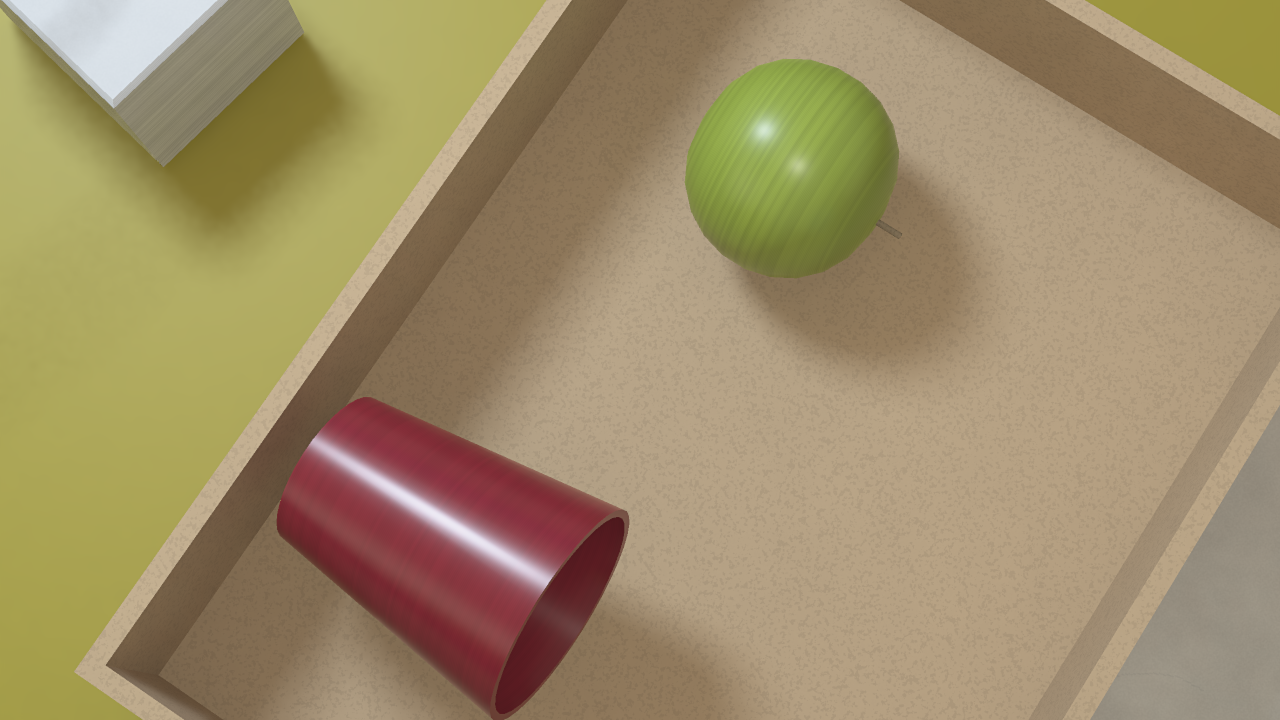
### Is the camera closer to the cup seen at (453,547) than to pixel (393,353)?
Options: No | Yes
Yes

### what is distance of pixel (1138,336) to the camera
Options: 77.3 centimeters | 331.5 centimeters | 204.1 centimeters | 125.6 centimeters
77.3 centimeters

### What is the distance between the camera and pixel (909,467)?
Options: 76.4 centimeters | 52.4 centimeters
76.4 centimeters

### Please report the distance between the lens and pixel (1126,27).
Options: 743.7 centimeters | 157.2 centimeters | 72.3 centimeters | 342.0 centimeters
72.3 centimeters

### Checking: how far is pixel (1031,430) from my camera right now?
Options: 289.3 centimeters | 76.6 centimeters | 148.9 centimeters
76.6 centimeters

### Quick one: depth of pixel (1196,536)?
Options: 41.8 centimeters | 25.5 centimeters | 68.5 centimeters | 15.6 centimeters
68.5 centimeters

